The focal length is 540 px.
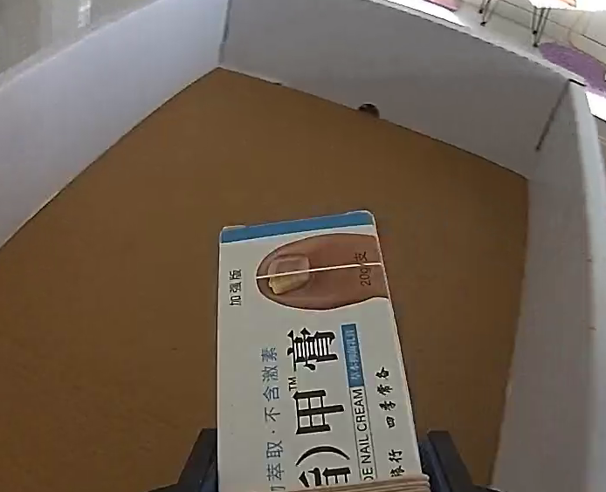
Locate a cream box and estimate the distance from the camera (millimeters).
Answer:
[325, 488], 95 millimeters

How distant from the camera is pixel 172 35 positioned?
387 mm

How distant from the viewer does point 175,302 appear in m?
0.29

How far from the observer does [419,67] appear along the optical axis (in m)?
0.41

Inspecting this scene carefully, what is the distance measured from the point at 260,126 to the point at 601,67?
7.860 feet

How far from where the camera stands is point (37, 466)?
0.21 meters

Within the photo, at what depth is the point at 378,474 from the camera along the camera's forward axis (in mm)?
96

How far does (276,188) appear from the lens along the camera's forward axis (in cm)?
36.6

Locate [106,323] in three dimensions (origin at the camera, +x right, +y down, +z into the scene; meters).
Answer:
(-0.103, 0.039, 0.268)

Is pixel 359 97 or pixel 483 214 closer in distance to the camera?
pixel 483 214

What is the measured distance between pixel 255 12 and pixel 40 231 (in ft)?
0.85

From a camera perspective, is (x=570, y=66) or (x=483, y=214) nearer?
(x=483, y=214)

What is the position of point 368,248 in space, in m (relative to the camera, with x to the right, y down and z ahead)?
(0.016, 0.000, 0.132)

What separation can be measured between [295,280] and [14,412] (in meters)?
0.18

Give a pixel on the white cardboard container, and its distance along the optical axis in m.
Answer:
(386, 48), 0.414 m

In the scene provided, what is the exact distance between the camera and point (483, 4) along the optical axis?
2484 millimetres

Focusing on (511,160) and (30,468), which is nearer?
(30,468)

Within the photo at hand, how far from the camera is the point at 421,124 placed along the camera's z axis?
17.50 inches

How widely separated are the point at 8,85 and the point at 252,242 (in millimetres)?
200
